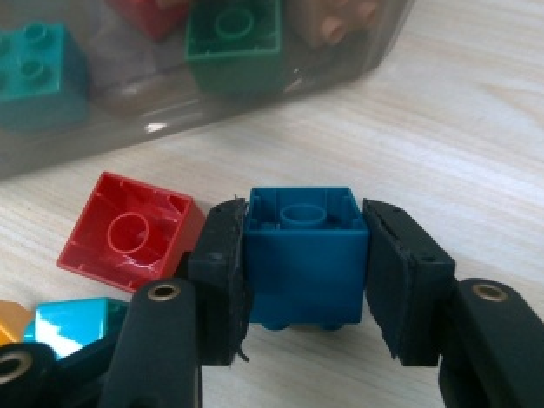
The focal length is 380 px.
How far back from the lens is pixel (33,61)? The estimated depth of pixel (33,61) from the camera is 5 inches.
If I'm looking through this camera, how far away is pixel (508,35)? From the lens, pixel (508,35) is about 6 inches away.
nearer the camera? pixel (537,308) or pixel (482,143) From the camera's viewpoint, the closer of pixel (537,308) and pixel (482,143) is pixel (537,308).
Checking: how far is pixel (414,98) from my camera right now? From the viewpoint of this photo, pixel (414,98) is 6 inches away.
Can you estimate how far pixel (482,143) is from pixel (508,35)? Going straight from pixel (508,35) to pixel (482,143) covers 2 inches.
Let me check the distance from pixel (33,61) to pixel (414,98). Measured in 3D, the distance from pixel (33,61) to pixel (414,98) is 6 inches.
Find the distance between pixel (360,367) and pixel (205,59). The distance of pixel (360,367) from pixel (205,59) is about 4 inches.
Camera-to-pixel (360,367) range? Pixel (360,367) sits 5 inches from the camera.
